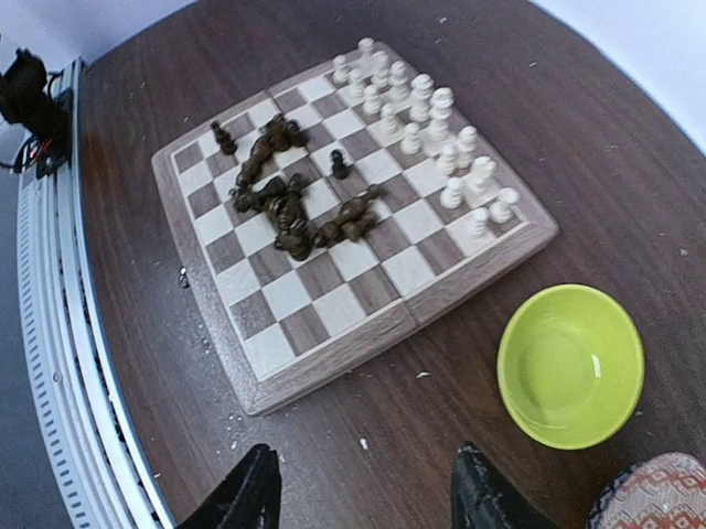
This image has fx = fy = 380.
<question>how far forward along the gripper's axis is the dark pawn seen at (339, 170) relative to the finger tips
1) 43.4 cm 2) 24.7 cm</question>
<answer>2</answer>
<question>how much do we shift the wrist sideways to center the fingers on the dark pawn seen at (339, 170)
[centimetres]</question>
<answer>Left by 1.9 cm.</answer>
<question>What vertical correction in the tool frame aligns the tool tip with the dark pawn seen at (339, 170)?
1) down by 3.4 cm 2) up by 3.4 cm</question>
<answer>2</answer>
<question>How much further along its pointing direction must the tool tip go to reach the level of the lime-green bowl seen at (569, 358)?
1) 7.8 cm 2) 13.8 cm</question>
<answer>2</answer>
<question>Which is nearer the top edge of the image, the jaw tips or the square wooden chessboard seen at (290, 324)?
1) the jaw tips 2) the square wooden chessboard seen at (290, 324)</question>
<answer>2</answer>
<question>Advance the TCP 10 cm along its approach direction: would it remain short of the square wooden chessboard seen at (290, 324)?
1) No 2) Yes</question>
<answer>2</answer>
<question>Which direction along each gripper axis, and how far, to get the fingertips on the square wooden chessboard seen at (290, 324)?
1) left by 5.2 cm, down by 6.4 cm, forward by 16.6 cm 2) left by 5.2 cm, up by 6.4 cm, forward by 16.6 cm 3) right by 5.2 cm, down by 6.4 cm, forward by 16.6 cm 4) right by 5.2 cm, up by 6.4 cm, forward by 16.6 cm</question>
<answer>1</answer>
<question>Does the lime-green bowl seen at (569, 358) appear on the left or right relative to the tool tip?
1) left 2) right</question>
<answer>2</answer>
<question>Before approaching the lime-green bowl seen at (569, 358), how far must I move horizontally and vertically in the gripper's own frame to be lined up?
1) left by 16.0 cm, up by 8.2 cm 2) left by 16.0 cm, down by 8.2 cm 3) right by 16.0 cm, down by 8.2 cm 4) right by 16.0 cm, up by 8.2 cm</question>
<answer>3</answer>
